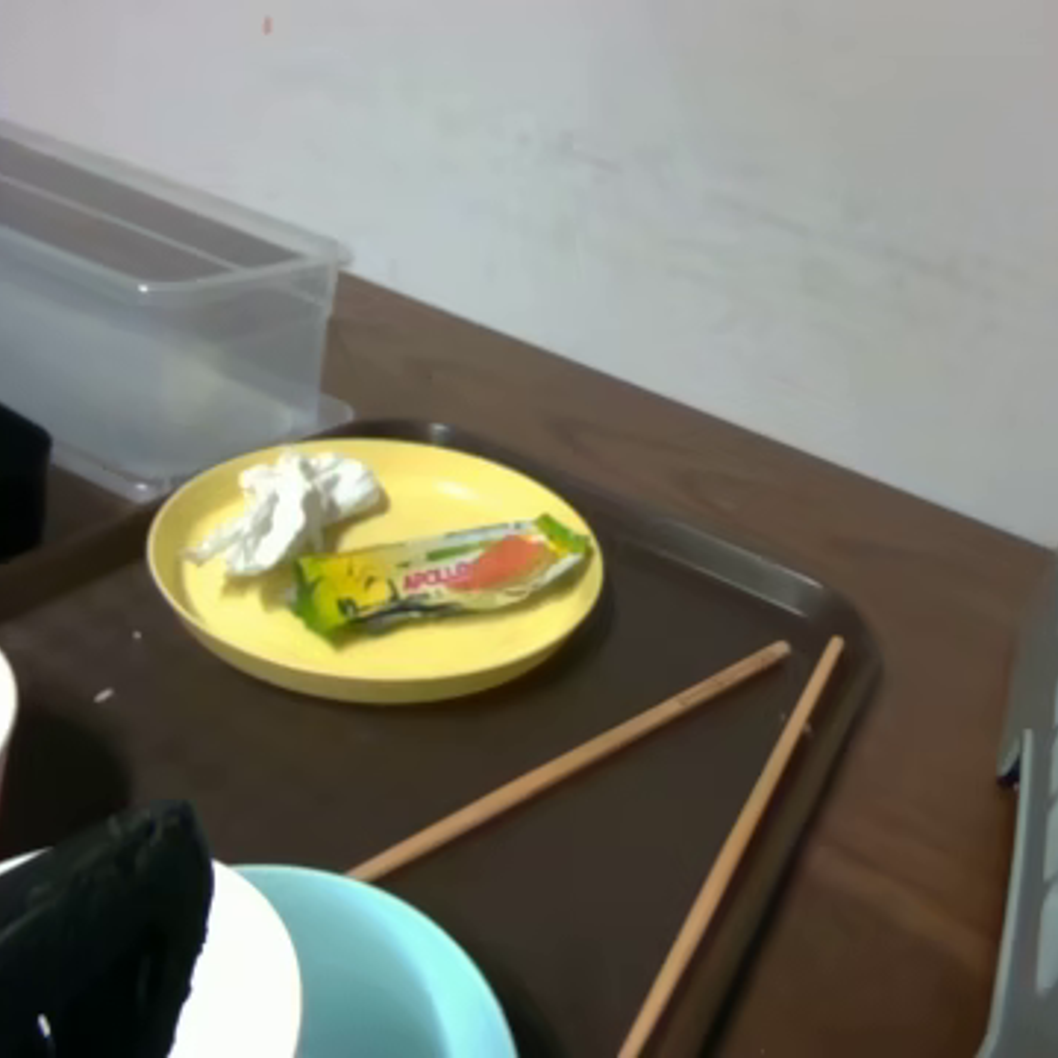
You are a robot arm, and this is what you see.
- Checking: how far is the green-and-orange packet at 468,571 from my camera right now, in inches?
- 16.5 inches
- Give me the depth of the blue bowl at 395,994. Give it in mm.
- 216 millimetres
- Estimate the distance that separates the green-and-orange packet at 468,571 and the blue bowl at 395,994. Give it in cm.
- 22.3 centimetres
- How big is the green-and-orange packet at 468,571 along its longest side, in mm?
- 127 millimetres
